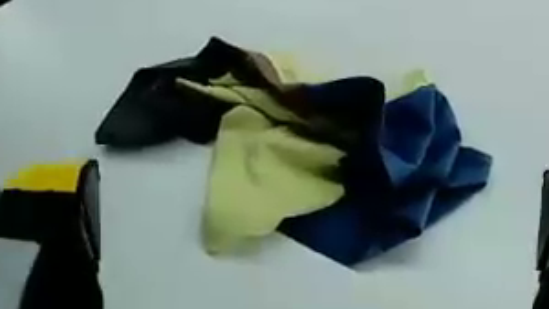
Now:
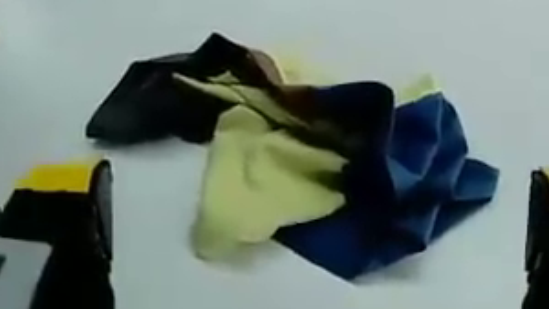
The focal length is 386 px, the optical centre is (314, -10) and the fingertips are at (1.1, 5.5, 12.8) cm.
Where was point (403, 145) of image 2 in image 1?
[397, 137]
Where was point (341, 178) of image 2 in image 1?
[339, 170]
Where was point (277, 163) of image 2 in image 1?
[278, 159]
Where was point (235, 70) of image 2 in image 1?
[235, 72]
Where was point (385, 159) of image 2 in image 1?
[379, 150]
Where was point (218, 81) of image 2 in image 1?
[219, 83]
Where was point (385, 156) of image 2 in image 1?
[379, 147]
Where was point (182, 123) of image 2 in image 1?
[187, 125]
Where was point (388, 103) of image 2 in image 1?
[380, 96]
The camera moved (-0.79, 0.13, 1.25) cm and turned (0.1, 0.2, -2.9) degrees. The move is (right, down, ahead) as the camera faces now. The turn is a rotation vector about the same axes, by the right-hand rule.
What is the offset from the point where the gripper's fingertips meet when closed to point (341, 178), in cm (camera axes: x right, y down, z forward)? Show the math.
Match in image 1: (339, 170)
Lens distortion: too large to triangulate
Estimated depth ~ 24.6 cm
Right of the camera ~ 1.9 cm
Down from the camera ~ 13.0 cm
From the fingertips = (right, down, depth) - fingertips = (1.9, 13.0, 24.6) - (1.1, 5.5, 12.8) = (0.8, 7.5, 11.8) cm
Between the fingers? no
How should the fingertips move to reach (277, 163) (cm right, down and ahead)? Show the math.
Match in image 1: (278, 159)
Lens distortion: too large to triangulate
Estimated depth ~ 25.1 cm
Right of the camera ~ -2.6 cm
Down from the camera ~ 12.1 cm
From the fingertips = (right, down, depth) - fingertips = (-2.6, 12.1, 25.1) - (1.1, 5.5, 12.8) = (-3.7, 6.6, 12.3) cm
Between the fingers? no
